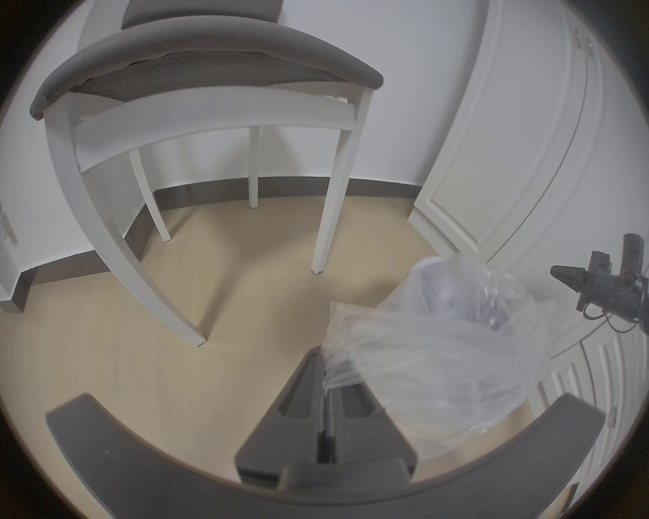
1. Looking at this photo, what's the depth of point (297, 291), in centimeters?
Approximately 42.9 cm.
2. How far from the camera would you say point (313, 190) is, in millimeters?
Maybe 735 mm.
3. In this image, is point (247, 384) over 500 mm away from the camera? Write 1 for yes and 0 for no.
0
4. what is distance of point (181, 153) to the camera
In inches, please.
Around 16.7 in.
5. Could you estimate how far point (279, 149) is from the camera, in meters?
Close to 0.560 m.
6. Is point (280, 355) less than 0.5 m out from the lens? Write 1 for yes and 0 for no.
1
